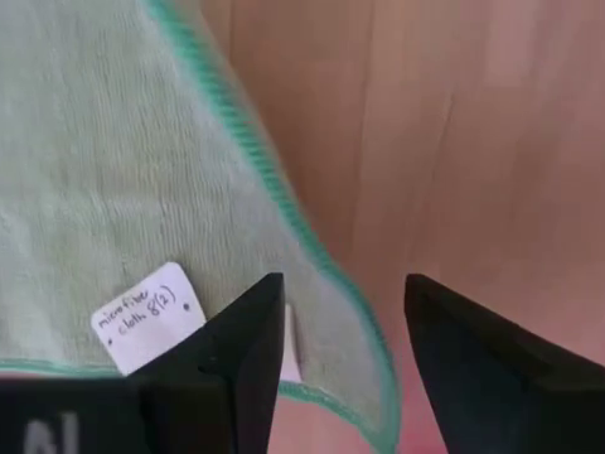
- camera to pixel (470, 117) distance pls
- roughly 0.124m
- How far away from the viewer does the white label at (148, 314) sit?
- roughly 0.167m
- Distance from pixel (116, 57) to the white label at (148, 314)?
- roughly 0.100m
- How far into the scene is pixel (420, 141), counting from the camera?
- roughly 0.129m
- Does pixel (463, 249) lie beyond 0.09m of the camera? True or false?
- true
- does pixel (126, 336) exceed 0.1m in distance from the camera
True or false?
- true
